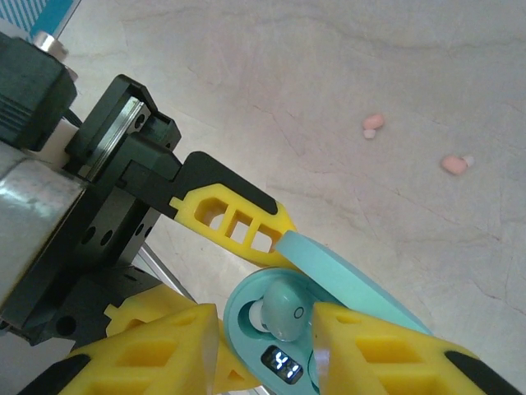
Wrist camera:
If the image were rotated 180 degrees, which side would the teal lid be on, left or right?
left
Panning which way, left or right, would bring the teal lid through the centre of the view before it exits?
right
